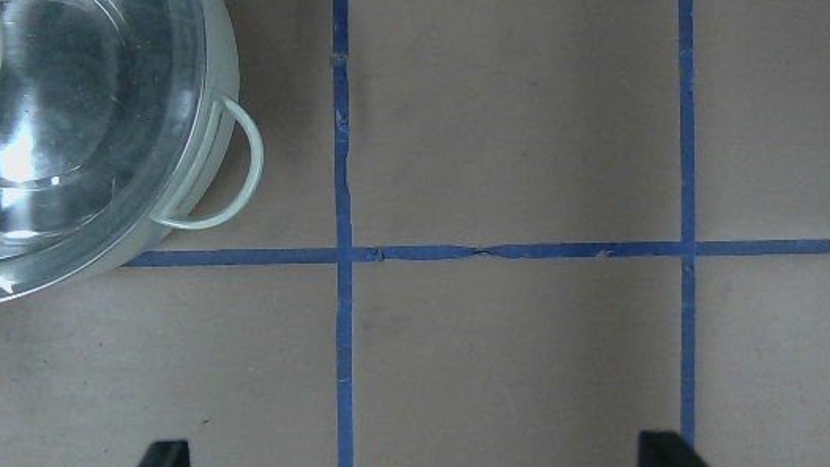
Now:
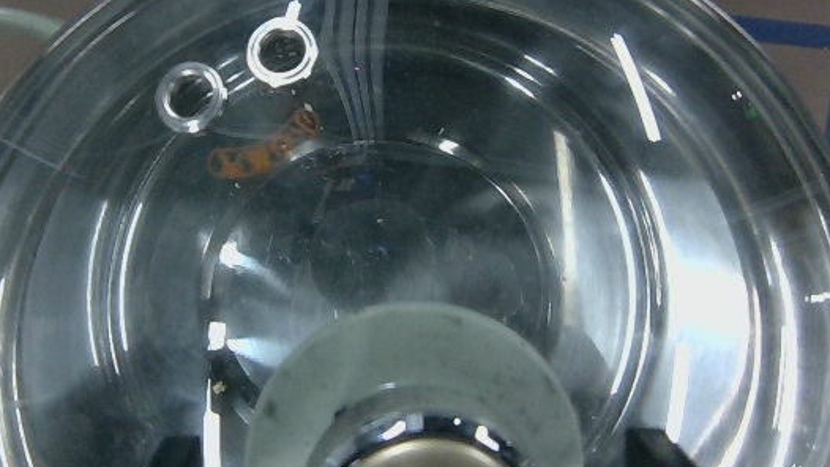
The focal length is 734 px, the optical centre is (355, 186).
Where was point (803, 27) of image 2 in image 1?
out of view
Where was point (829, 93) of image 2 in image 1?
out of view
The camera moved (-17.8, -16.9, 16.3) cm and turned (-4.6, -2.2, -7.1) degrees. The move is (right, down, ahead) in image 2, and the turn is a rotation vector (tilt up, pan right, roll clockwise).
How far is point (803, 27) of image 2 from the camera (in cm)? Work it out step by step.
In image 1: out of view, so can't triangulate
Depth ≈ 31.0 cm
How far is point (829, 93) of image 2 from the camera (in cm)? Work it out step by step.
In image 1: out of view, so can't triangulate
Depth ≈ 31.3 cm
